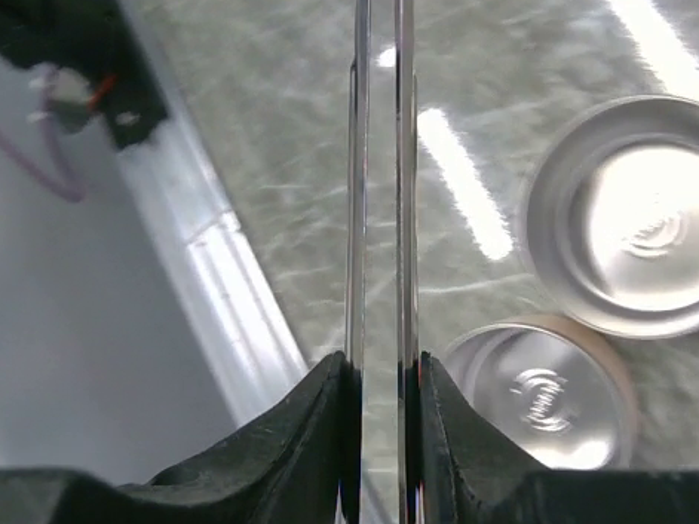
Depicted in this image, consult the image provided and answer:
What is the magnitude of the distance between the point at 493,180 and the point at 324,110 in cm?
14.3

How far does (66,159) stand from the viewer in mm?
606

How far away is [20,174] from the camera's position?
65.0cm

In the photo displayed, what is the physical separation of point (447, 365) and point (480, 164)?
0.438ft

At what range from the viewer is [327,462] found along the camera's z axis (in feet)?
0.345

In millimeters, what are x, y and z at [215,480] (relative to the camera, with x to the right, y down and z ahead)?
(-16, 27, 72)

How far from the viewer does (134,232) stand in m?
0.556

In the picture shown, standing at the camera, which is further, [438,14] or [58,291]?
[58,291]

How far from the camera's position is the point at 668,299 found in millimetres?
301

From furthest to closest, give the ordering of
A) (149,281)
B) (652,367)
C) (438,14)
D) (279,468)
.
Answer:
(149,281), (438,14), (652,367), (279,468)

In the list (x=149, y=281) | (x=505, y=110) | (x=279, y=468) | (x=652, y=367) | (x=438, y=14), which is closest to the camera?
(x=279, y=468)

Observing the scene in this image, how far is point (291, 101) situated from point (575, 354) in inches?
10.95

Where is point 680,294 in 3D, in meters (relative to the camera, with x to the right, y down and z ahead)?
(0.178, 0.017, 0.298)

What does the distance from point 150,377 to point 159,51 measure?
29.2 cm

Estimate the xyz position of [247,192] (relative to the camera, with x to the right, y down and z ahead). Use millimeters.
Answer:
(-82, -56, 484)

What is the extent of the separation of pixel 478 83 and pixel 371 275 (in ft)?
0.488

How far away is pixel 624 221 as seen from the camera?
322 mm

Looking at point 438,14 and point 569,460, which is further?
point 438,14

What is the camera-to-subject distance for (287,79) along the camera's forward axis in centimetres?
45.8

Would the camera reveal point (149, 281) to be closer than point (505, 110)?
No

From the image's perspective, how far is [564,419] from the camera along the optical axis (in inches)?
13.47

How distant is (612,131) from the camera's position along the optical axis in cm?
29.4

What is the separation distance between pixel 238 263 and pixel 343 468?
1.235 ft
